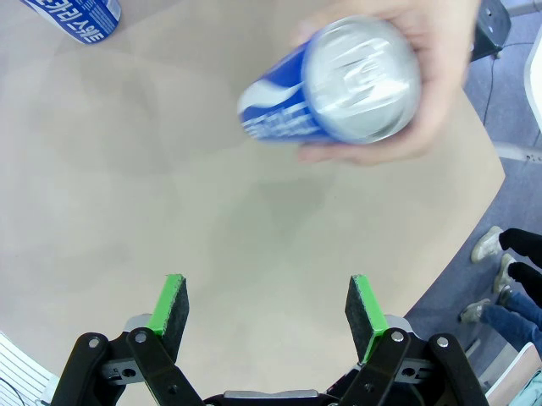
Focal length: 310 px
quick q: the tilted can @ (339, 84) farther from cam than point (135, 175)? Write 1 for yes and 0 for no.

0

